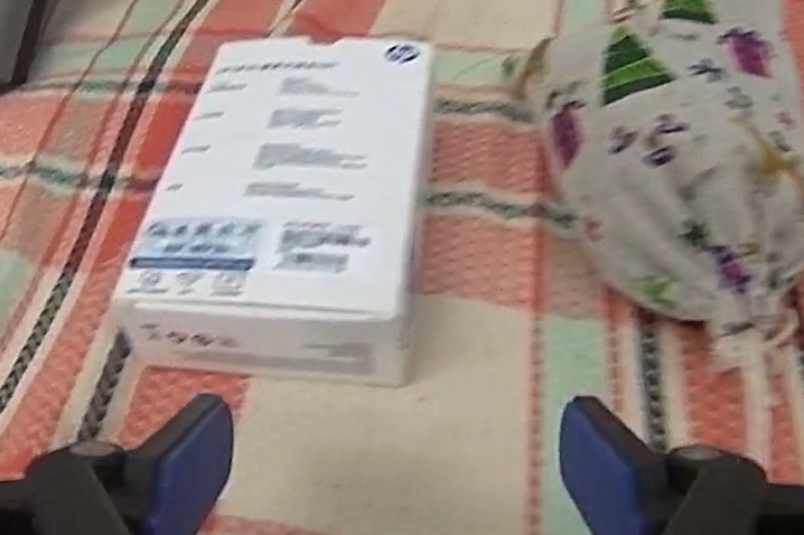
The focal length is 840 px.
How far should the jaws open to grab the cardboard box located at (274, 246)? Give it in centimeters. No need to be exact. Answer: About 7 centimeters across.
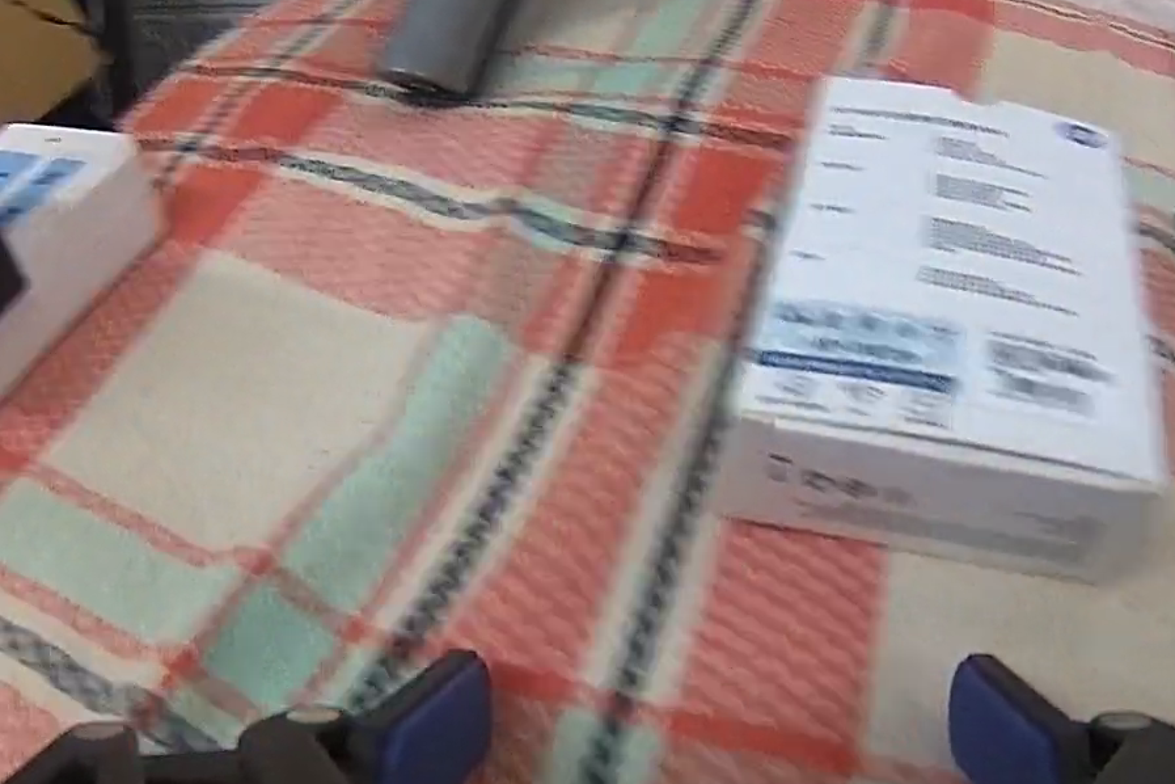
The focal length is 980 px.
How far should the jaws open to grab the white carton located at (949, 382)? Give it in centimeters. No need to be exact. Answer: About 7 centimeters across.
